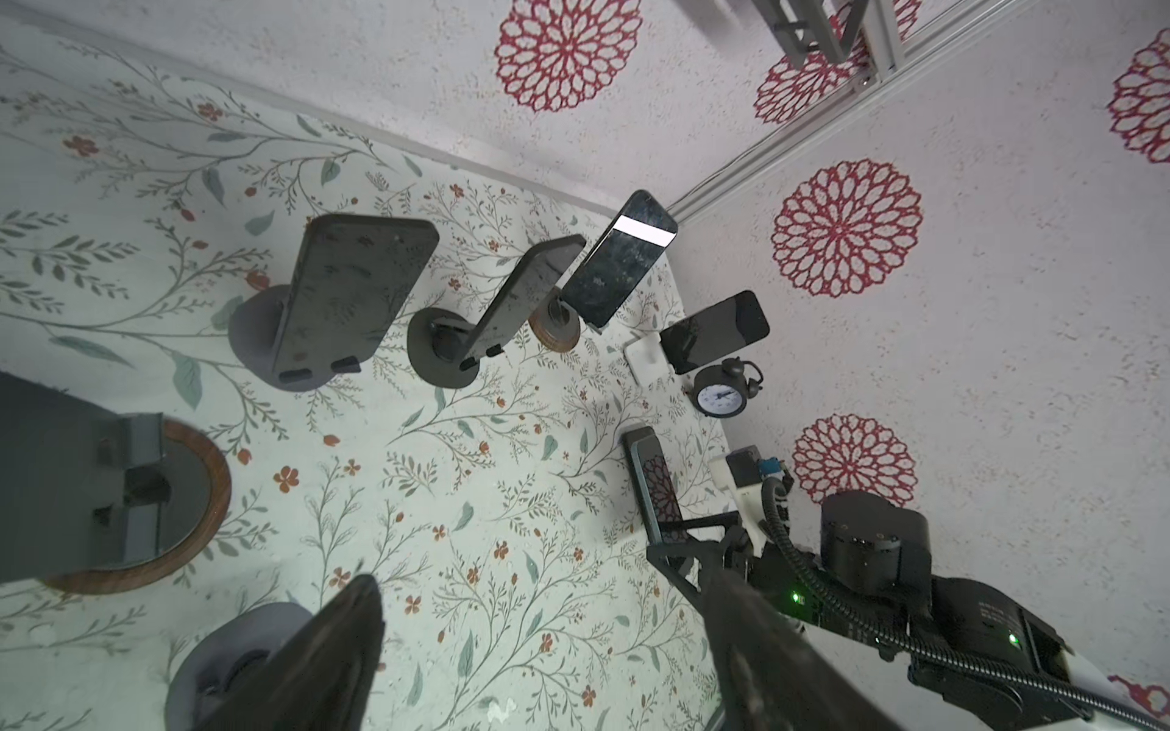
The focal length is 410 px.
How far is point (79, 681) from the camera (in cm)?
21.5
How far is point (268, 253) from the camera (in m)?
0.342
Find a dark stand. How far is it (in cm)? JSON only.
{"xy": [448, 331], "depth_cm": 42.5}
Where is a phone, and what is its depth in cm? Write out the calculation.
Pixel: (729, 326)
Edge pixels: (703, 309), (724, 355)
Span in the image = √((724 − 703)² + (355 − 309)²) = 51 px
Real span ≈ 7.3 cm
Depth = focal length × real span / span in the image = 410 × 7.3 / 51 = 58.7 cm
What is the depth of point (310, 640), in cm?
7.2
